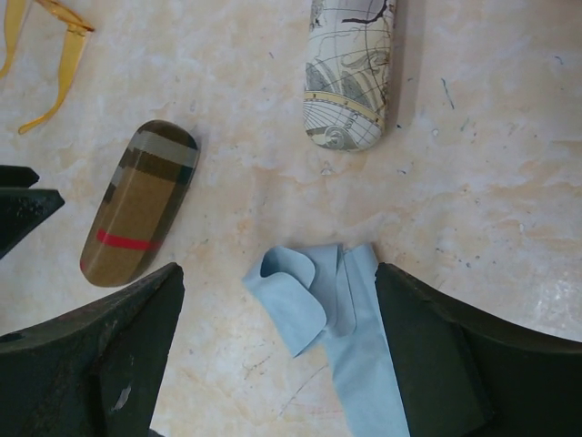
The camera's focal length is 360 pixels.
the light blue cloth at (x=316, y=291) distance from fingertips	12.3 centimeters
